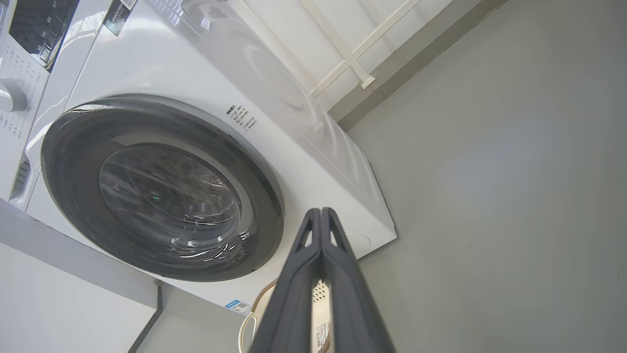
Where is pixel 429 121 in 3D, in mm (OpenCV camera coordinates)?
(398, -190, 808)

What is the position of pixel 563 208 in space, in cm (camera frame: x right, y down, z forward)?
(42.8, 5.3, 39.3)

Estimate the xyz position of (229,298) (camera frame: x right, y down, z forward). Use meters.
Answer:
(-0.248, 0.363, 0.717)

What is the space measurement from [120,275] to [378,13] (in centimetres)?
210.4

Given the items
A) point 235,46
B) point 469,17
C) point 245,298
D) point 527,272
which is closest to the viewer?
point 527,272

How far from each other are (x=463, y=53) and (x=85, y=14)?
1119 millimetres

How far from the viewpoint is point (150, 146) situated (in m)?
0.420

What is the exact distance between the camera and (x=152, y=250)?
0.573 m

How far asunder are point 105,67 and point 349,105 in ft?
3.243

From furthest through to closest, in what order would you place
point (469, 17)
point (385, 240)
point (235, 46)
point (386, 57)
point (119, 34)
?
point (386, 57) > point (469, 17) > point (385, 240) > point (235, 46) > point (119, 34)

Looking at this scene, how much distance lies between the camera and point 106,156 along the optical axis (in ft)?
1.432

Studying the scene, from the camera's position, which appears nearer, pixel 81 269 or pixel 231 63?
pixel 231 63

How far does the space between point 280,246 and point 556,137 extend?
638 millimetres

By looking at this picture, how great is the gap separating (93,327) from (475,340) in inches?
75.39

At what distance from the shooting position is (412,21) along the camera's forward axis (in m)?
1.111

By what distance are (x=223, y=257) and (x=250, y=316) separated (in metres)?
0.180

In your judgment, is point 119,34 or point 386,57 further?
point 386,57

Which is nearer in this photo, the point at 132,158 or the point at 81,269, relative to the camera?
the point at 132,158

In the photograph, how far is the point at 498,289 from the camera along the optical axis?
391 mm

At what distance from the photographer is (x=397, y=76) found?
1.084 metres

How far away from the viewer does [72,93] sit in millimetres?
365

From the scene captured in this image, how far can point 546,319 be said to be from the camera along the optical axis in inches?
12.87

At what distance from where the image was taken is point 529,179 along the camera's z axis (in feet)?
1.515
